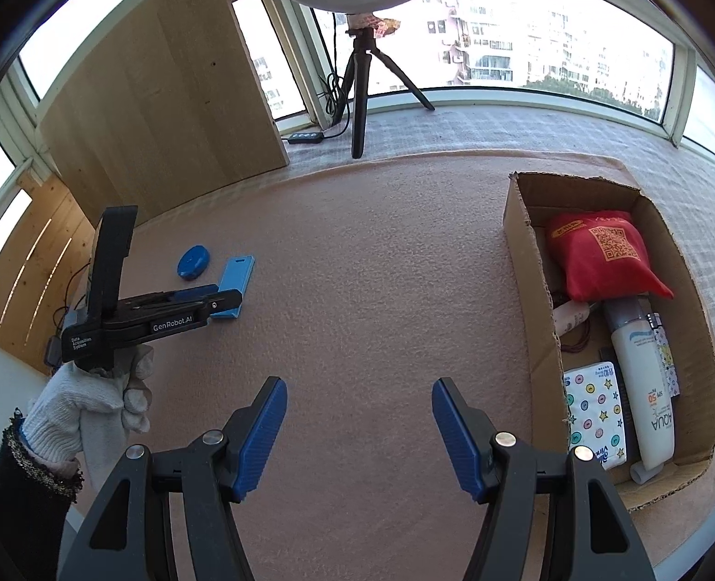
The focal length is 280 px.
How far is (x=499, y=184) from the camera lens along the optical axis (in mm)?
286

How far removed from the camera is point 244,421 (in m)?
0.082

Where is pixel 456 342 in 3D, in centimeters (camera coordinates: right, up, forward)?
(7.7, -4.0, 20.6)

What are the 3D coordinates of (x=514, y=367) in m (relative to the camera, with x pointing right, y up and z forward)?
(0.118, -0.056, 0.184)

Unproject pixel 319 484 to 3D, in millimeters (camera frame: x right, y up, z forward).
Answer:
(-28, -141, 171)

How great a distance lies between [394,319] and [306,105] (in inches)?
17.08

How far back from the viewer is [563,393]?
0.111m

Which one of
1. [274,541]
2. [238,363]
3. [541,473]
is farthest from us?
[238,363]

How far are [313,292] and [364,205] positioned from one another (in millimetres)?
120

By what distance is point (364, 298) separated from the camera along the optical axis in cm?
24.6

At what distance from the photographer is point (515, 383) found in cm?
17.8

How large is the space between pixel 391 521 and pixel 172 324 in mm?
210

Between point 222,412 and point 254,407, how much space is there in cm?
16.8

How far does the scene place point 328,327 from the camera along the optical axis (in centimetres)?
23.9

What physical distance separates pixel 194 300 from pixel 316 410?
128mm

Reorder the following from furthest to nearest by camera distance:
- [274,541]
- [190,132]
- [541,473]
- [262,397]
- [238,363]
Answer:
[190,132]
[238,363]
[274,541]
[262,397]
[541,473]

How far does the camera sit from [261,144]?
0.379 metres

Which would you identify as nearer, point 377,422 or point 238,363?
point 377,422

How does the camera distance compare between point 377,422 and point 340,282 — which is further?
point 340,282

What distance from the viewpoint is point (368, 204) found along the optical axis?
0.310 metres

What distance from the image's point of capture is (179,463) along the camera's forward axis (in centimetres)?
6.1

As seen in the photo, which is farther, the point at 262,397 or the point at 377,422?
the point at 377,422

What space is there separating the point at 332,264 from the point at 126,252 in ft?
0.611
